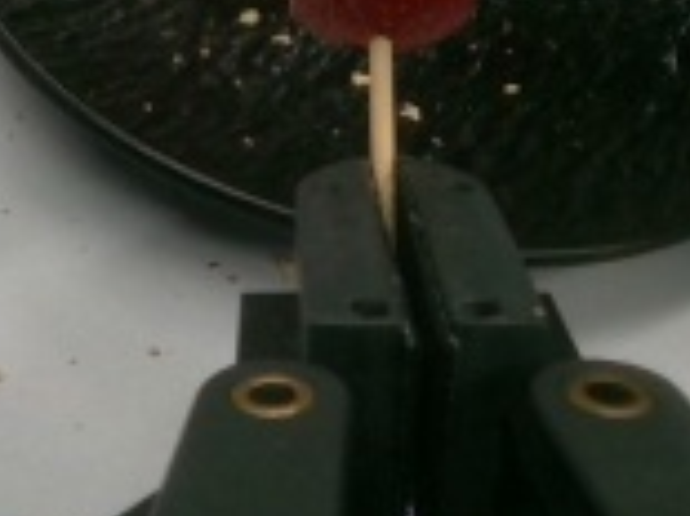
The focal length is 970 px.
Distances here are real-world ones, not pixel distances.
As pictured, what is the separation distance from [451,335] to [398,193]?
2.8 cm

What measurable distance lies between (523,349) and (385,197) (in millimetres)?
30

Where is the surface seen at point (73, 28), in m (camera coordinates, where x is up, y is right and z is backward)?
(0.046, -0.054, -0.186)

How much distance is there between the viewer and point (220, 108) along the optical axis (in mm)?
187

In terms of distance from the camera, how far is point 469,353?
7.7 cm

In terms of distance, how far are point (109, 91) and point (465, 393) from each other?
11.8cm

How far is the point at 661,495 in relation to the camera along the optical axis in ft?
0.21

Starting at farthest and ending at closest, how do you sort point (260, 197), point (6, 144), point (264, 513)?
point (6, 144), point (260, 197), point (264, 513)

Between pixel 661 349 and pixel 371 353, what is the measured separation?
128 mm

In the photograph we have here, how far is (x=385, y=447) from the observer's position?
0.265 ft

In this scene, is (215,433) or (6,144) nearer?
(215,433)

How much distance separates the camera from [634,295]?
20.0 centimetres

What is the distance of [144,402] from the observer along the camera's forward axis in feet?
0.53

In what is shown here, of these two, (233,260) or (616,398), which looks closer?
(616,398)

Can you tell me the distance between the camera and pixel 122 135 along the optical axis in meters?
0.16

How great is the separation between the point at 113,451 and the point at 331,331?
88 mm

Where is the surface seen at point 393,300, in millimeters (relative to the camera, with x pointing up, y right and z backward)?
(-3, 4, -82)

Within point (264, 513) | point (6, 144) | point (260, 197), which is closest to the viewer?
point (264, 513)

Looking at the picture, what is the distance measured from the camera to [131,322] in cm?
17.0

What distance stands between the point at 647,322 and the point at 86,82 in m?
0.12

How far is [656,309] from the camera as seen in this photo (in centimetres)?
19.9

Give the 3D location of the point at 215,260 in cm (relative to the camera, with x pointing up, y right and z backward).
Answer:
(0.0, -2.5, -18.2)
